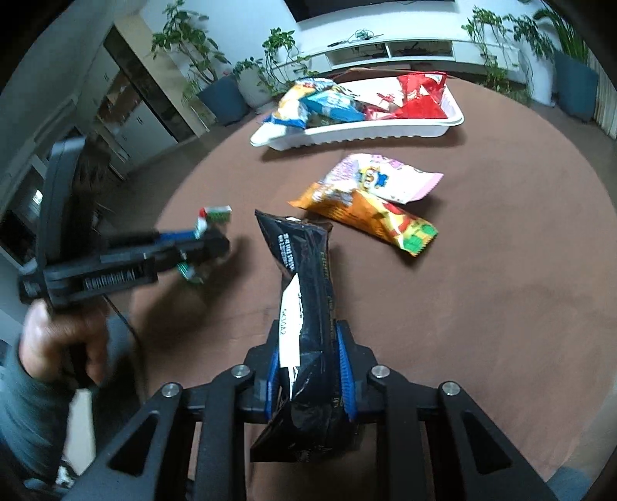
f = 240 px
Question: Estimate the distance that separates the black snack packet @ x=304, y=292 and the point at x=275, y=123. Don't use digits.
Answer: Twenty-two centimetres

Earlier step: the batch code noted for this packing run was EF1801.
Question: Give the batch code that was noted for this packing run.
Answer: EF1801

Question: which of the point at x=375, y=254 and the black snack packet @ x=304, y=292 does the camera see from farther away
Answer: The point at x=375, y=254

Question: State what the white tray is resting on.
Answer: The round brown table

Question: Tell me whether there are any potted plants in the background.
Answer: Yes, there are potted plants in the background.

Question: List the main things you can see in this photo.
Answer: A round brown table, a white tray of colorful packets, loose snack packets, a black packet, two grippers, a person's hand and potted plants.

